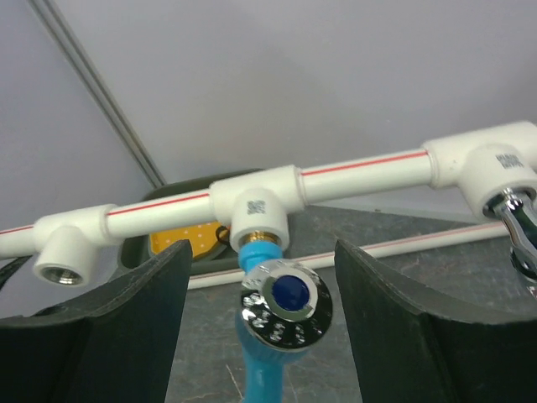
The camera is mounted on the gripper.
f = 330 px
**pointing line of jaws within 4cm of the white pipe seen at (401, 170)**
No

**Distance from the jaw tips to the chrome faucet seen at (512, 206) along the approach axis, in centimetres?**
3.6cm

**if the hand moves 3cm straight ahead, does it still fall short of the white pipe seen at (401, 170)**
Yes

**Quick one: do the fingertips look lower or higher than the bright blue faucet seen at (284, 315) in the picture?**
Higher

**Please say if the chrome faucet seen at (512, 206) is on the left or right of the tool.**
Right

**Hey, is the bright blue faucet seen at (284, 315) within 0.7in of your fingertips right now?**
No

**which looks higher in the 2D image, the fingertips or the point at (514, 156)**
The point at (514, 156)

